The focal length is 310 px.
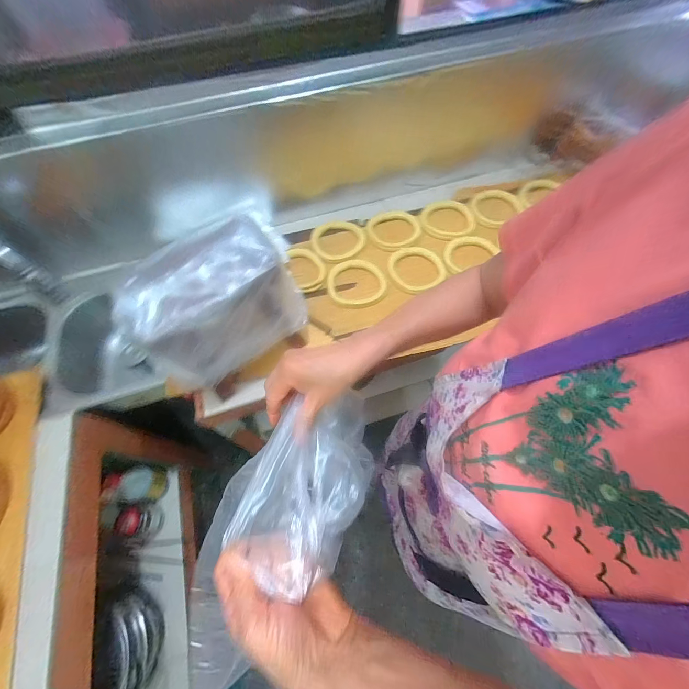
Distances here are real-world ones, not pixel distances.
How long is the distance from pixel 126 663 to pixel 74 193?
1063mm

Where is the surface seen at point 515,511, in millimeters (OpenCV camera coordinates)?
(121, 118, 217)

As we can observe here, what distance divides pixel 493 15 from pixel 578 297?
43.43 inches

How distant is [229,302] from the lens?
1.662 feet

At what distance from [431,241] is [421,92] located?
38.4 cm

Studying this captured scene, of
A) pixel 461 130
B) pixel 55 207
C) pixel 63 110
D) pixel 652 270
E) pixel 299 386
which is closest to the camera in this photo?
pixel 652 270

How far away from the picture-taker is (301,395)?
1.122ft

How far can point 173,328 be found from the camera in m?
0.477

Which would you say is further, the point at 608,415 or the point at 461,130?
the point at 461,130

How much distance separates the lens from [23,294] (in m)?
0.837

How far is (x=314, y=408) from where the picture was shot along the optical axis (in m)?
0.341

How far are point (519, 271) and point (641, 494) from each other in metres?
0.209

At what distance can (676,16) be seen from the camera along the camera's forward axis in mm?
841

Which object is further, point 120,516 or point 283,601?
point 120,516

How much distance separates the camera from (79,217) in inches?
30.11

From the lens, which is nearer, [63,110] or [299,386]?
[299,386]

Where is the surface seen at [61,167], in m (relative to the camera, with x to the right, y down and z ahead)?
(-0.618, -0.387, 0.673)

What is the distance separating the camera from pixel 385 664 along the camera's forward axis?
22.5 cm

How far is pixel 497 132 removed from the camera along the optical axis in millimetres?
1081

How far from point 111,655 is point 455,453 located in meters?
0.890

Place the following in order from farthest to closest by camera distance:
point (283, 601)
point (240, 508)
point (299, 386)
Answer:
point (299, 386) > point (240, 508) > point (283, 601)

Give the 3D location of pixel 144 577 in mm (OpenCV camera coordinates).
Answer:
(-563, 655, 867)

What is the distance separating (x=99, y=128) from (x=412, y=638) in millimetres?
1613
